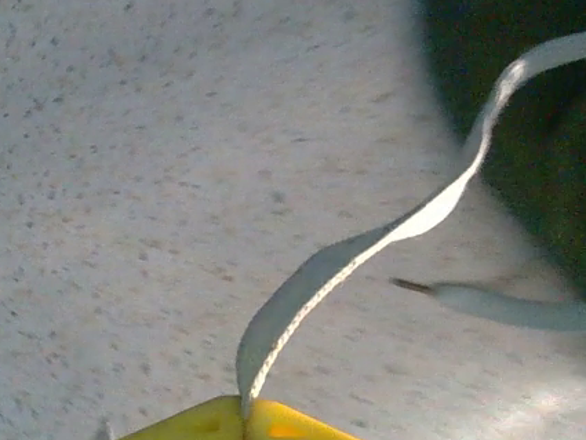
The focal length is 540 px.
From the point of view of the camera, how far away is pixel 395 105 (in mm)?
241

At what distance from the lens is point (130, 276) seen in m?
0.23

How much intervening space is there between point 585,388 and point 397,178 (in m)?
0.12

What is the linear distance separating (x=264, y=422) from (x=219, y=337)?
157mm

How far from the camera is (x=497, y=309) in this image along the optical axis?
24.3 centimetres

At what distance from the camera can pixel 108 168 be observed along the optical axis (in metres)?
0.23

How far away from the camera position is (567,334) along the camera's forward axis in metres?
0.25

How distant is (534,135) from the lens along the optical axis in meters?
0.21

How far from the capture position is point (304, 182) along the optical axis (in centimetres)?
23.7

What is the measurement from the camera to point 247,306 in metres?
0.23

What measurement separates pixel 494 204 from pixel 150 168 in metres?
0.15

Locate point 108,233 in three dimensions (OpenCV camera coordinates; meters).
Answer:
(-0.081, 0.006, 0.229)

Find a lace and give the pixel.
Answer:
(349, 265)

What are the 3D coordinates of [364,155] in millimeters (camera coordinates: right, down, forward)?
(31, -28, 239)

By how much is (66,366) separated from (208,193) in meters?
0.10
